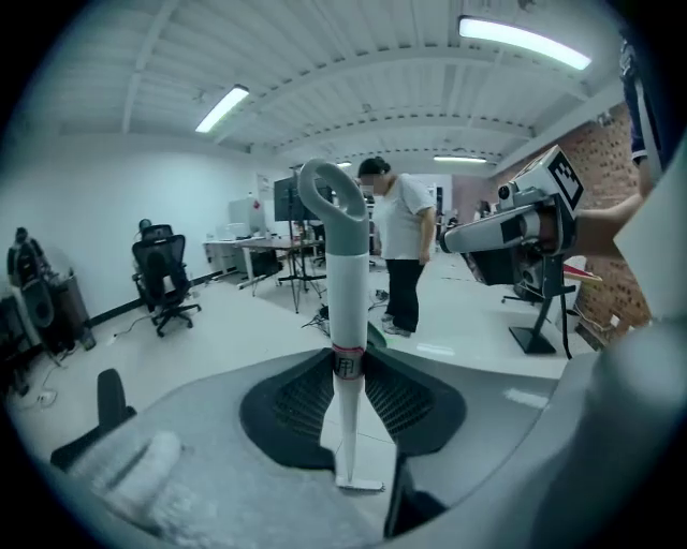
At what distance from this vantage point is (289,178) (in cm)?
218.8

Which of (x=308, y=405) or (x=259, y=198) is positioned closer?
(x=308, y=405)

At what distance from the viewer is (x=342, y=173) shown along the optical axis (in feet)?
0.219

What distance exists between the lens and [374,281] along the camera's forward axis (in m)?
2.567

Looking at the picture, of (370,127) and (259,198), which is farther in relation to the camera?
(259,198)

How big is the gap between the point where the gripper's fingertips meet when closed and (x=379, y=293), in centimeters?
194.0

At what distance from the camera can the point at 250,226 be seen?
8.913ft

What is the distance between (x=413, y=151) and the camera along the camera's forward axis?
3.518 metres

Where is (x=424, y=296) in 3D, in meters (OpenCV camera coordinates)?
(1.041, 0.358, 2.009)

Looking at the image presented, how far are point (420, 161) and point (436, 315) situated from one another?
4.196 metres

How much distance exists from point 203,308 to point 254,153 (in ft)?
11.277

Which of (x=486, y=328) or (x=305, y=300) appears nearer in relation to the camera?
(x=486, y=328)

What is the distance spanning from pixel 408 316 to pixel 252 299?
73.53 inches

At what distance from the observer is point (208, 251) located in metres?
2.534

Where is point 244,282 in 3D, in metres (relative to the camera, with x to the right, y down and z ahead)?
(-1.757, 0.226, 2.533)

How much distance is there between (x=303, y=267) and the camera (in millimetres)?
2358

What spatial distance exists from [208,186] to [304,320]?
305.8 cm

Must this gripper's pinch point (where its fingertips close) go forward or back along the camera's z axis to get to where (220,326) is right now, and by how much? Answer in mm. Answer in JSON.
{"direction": "forward", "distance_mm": 1233}

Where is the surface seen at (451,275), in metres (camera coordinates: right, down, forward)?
(2.045, 0.107, 2.824)

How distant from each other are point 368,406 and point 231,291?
2.434 metres

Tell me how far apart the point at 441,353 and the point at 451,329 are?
372 millimetres

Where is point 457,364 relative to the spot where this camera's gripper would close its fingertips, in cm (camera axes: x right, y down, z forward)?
(79.3, 62.6, 81.9)

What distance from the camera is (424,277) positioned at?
2.733m

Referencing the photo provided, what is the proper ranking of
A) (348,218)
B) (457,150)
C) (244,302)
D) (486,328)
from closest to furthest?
(348,218)
(486,328)
(244,302)
(457,150)

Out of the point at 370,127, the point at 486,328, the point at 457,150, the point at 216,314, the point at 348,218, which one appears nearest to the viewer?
the point at 348,218

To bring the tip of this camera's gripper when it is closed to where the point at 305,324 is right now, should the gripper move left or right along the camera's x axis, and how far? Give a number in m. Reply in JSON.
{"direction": "left", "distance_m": 0.395}

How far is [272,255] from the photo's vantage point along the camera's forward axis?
2976mm
